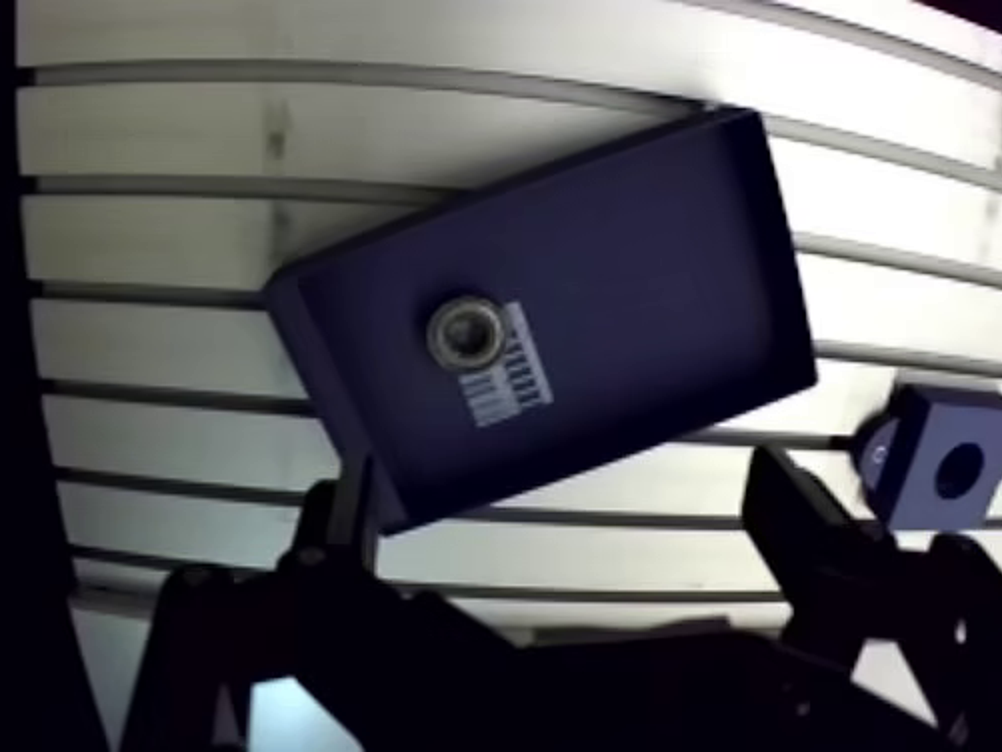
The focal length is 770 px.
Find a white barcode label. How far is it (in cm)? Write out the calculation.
Location: (507, 391)
Edge pixels: (458, 379), (535, 351)
Span in pixels = √((535 - 458)² + (379 - 351)²) = 82 px
True span ≈ 3.6 cm
Distance = focal length · true span / span in pixels = 770 · 3.6 / 82 = 33.8 cm
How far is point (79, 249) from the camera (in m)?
0.32
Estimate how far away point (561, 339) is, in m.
0.33
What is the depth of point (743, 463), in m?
0.36
